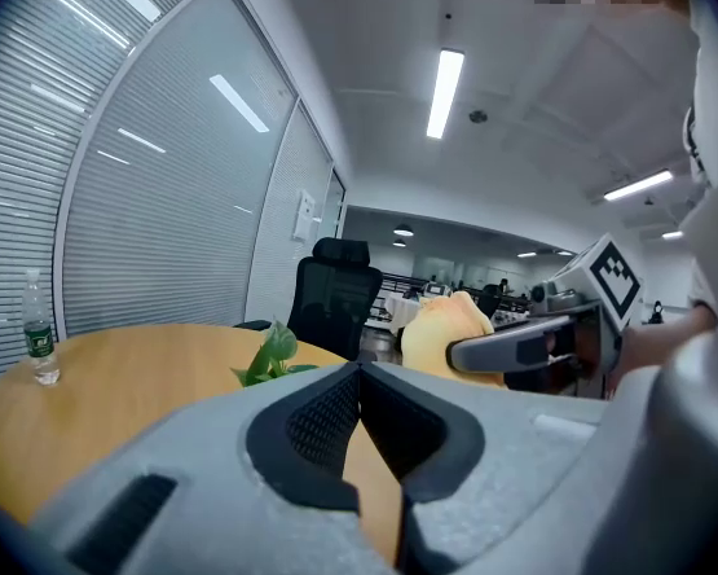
Ranking point (192, 271) and point (254, 298) by depth, the farther comes out as point (254, 298).
From the viewpoint of this photo, point (355, 347) is 1.057 meters away.
In this photo, of point (432, 338) and point (391, 302), the more distant one is point (391, 302).
Relative to point (260, 188), point (501, 187) is further back by 1.585 meters.
Straight-line distance, point (260, 188) to point (254, 298): 0.830 meters.
